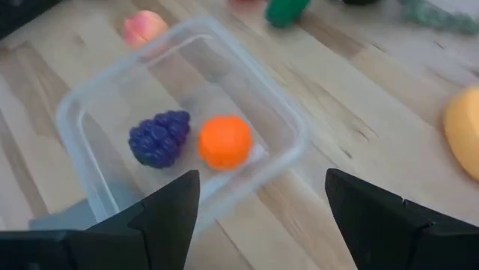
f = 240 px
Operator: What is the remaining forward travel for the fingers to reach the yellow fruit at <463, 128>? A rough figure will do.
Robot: Approximately 0.10 m.
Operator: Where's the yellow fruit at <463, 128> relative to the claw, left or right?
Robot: That's right.
